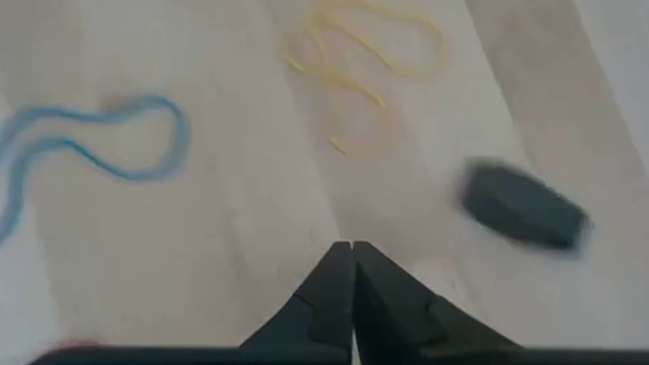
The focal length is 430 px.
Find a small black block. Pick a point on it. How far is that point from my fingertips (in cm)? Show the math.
Where the fingertips would meet: at (349, 276), depth ≈ 10.9 cm
Small black block: at (510, 202), depth ≈ 17.4 cm
Forward = object depth - fingertip depth = 17.4 - 10.9 = 6.5 cm
Right of the fingertips ≈ 7.3 cm
Down from the fingertips ≈ -1.9 cm
Total distance = √(forward² + right² + down²) = √(6.5² + 7.3² + (-1.9)²) = 10.0 cm
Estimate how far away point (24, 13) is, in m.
0.220
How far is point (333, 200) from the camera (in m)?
0.198
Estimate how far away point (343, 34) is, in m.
0.208
